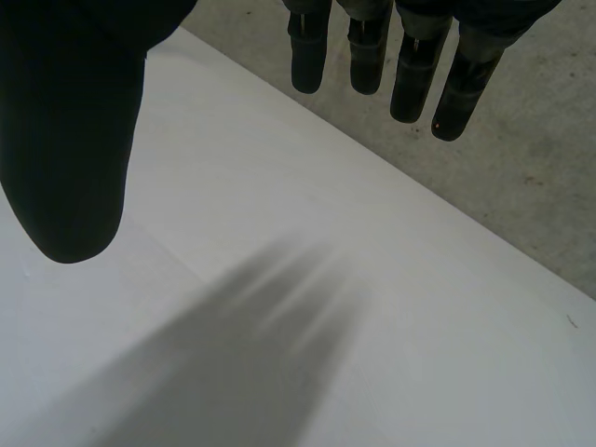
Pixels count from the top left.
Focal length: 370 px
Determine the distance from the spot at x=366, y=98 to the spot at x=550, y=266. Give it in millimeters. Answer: 441 mm.
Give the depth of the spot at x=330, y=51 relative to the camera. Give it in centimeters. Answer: 69.6 cm.
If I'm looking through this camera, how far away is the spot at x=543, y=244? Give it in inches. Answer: 24.6 in.
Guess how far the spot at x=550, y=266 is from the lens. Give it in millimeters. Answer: 629 mm.
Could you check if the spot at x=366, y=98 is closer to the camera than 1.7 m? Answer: Yes.
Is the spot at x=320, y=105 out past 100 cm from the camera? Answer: No.
